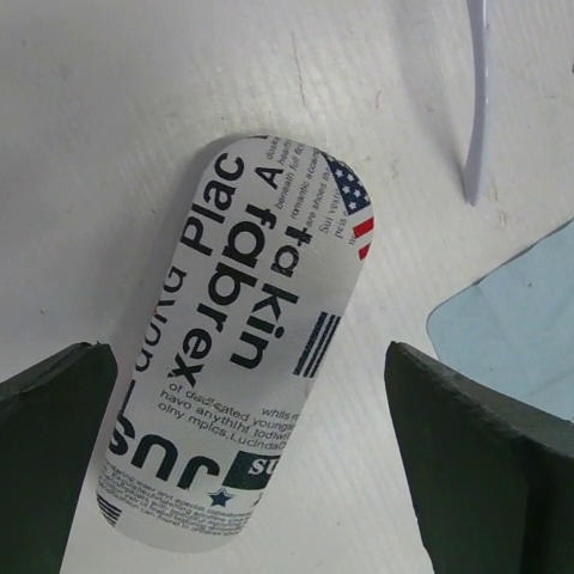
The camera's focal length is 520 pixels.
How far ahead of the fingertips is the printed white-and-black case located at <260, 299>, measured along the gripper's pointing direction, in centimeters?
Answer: 2.5
